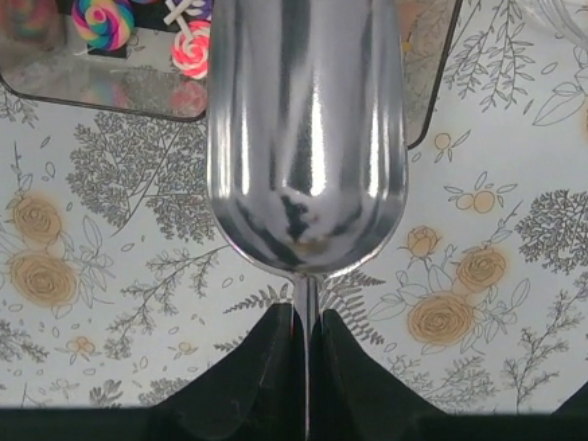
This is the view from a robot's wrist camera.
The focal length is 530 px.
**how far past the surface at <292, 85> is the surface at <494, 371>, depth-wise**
8.3 inches

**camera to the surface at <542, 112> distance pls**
9.9 inches

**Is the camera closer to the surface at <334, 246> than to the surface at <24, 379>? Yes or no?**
yes

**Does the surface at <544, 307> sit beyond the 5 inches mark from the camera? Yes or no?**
yes

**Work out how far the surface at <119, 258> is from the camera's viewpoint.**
11.9 inches

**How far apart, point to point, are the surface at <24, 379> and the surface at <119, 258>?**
5.1 inches

